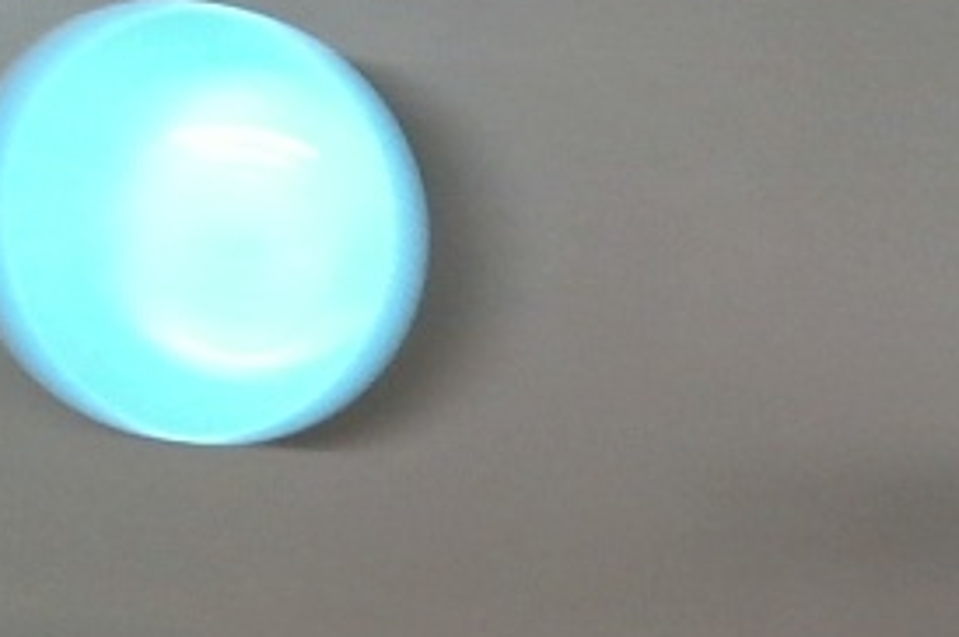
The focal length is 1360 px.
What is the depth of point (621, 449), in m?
0.427
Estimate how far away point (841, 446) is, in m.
0.425
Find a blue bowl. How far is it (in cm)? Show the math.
Pixel: (190, 190)
Endpoints: (194, 1), (194, 442)
Span in pixels = 442 - 1 = 441 px
Real span: about 12.2 cm
Depth = focal length * real span / span in pixels = 1360 * 12.2 / 441 = 37.6 cm
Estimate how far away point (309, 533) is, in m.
0.436
